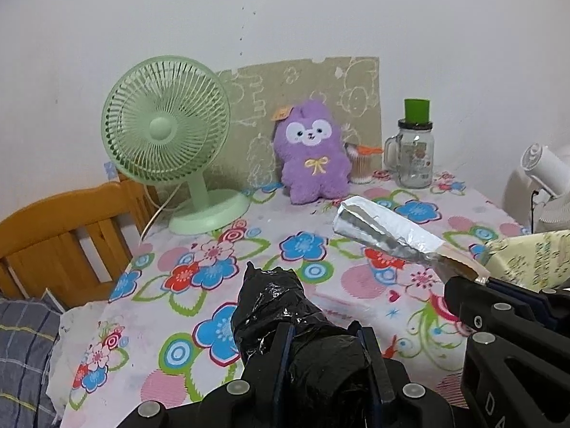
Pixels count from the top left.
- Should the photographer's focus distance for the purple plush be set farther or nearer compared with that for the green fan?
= farther
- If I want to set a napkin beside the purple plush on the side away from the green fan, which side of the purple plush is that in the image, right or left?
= right
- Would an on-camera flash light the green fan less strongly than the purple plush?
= no
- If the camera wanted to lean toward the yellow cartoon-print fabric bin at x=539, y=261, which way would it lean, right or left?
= right
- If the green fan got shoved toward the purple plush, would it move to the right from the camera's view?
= yes
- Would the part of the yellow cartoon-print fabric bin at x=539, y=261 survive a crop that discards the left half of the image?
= yes
